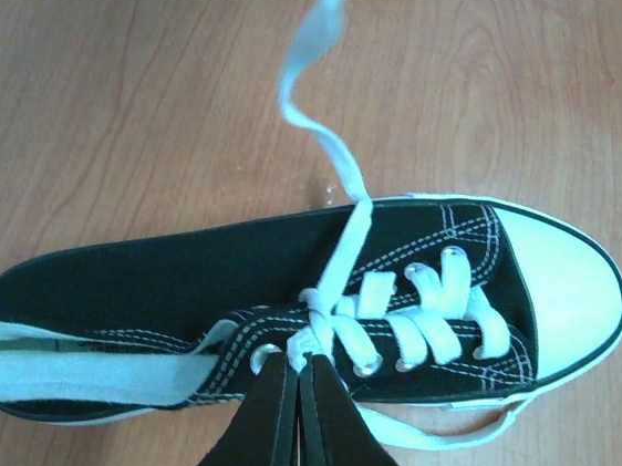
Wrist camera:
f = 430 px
Measure how far the spot at <81, 133> and the spot at <572, 352> are from each other. (Unit: cm) Reply in plain English. Answer: From the spot at <81, 133> to the spot at <572, 352> it is 23 cm.
Please report the distance between the lens and the spot at <81, 133>. (Unit: cm) Reply in plain English. Answer: The camera is separated from the spot at <81, 133> by 20 cm.
which one closer to camera, the spot at <211, 280> or the spot at <61, 238>? Reply in plain English. Answer: Of the spot at <211, 280> and the spot at <61, 238>, nearest the camera position is the spot at <211, 280>.
Along the viewing direction, how far away is the spot at <550, 221> (cm)? Reply in plain English. Answer: Relative to the camera, the spot at <550, 221> sits at a depth of 19 cm.
Distance from camera to the spot at <73, 434>: does it exceed 8 cm? (yes/no) Answer: Yes
What's the range from the camera to the spot at <572, 352> (cm)? Reply in plain English. Answer: Relative to the camera, the spot at <572, 352> sits at a depth of 17 cm.
